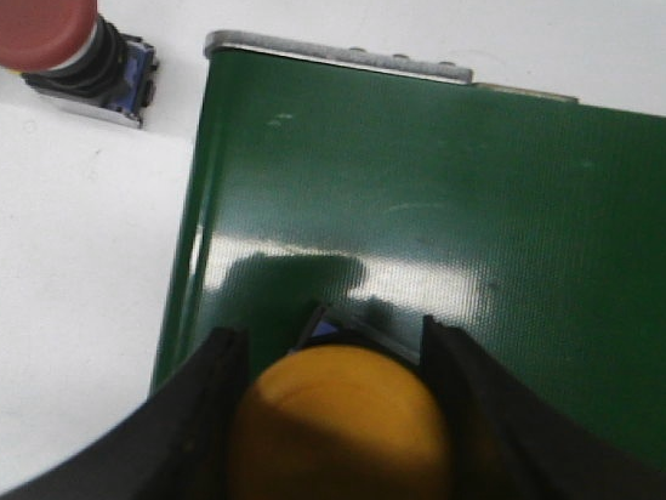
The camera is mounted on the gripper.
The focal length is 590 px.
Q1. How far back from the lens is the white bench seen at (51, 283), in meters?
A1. Around 0.238 m.

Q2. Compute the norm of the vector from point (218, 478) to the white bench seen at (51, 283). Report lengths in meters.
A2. Around 0.168 m.

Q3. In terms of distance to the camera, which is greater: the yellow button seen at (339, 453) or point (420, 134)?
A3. Point (420, 134).

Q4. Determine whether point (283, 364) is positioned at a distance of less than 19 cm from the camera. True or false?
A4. True.

